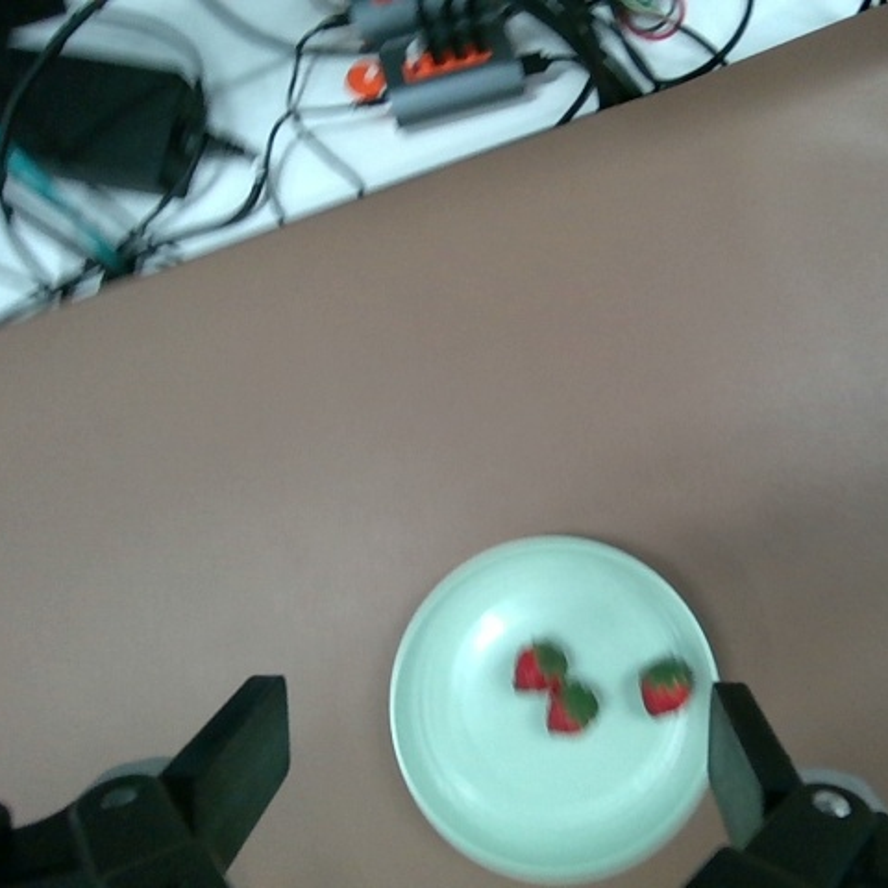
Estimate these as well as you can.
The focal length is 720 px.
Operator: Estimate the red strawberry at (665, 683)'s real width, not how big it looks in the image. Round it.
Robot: 0.03 m
